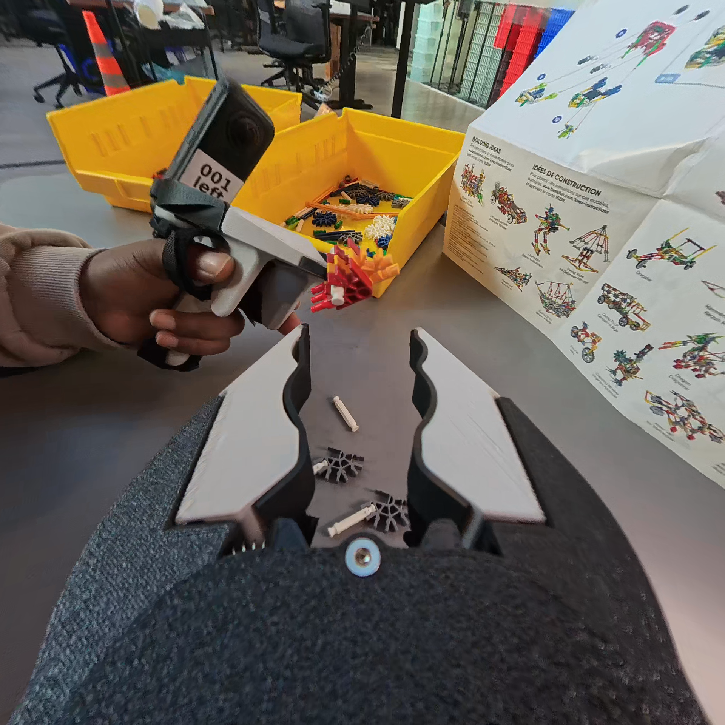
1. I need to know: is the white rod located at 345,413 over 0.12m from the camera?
yes
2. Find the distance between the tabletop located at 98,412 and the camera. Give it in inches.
9.4
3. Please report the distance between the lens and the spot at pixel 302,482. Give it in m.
0.071
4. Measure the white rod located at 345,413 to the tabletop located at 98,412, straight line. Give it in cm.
19.3
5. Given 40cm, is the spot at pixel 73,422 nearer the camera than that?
yes
